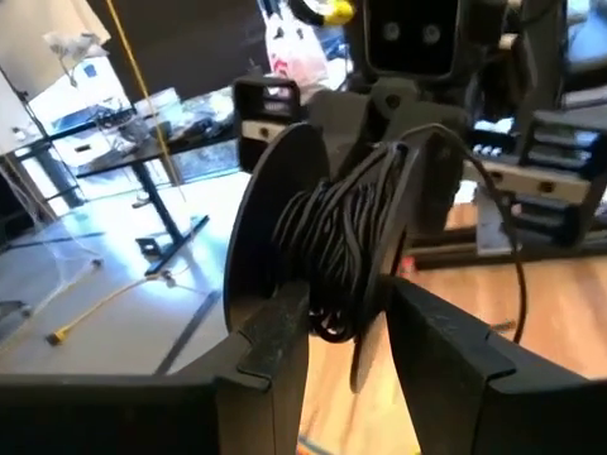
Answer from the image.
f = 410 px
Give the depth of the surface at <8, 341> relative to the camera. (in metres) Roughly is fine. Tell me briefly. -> 2.5 m or so.
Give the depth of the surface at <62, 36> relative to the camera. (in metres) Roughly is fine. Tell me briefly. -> 3.3 m or so.
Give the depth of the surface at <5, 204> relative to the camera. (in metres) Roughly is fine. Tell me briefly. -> 3.8 m or so.
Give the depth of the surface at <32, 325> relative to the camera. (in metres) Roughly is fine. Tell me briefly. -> 2.6 m or so.
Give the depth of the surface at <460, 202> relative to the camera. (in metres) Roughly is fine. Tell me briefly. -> 0.7 m or so.
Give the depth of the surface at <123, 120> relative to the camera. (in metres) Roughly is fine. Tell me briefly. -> 2.6 m or so.
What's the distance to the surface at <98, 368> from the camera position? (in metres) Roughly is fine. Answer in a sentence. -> The camera is 2.0 m from the surface at <98, 368>.
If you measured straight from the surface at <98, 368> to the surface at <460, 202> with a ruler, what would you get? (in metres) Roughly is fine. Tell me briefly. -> 2.0 m
